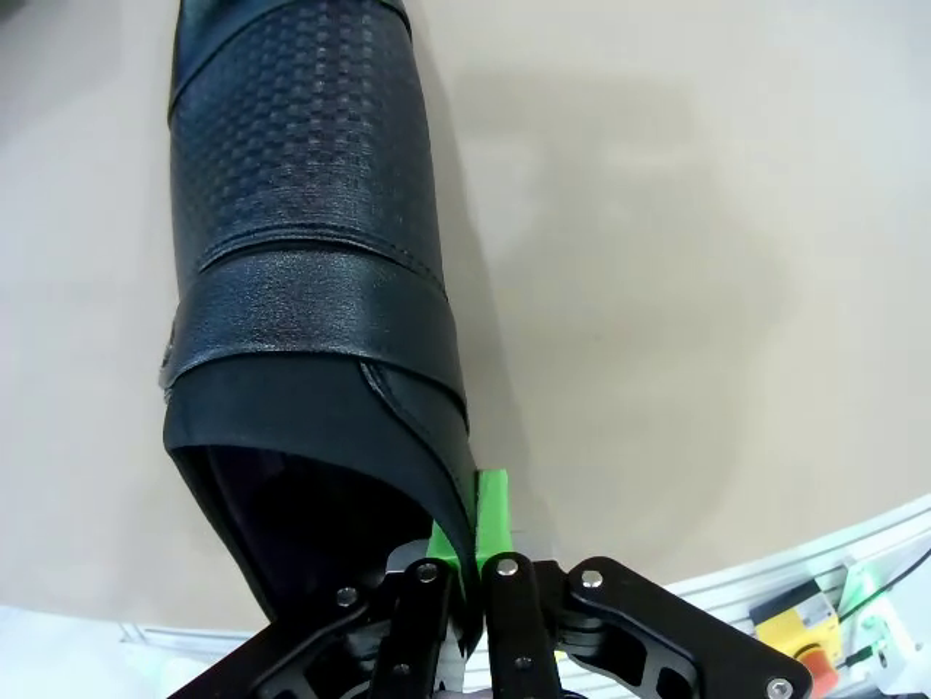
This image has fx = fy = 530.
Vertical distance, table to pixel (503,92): 0.0 cm
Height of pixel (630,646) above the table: 11.5 cm
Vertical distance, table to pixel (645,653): 11.8 cm
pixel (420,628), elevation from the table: 11.4 cm
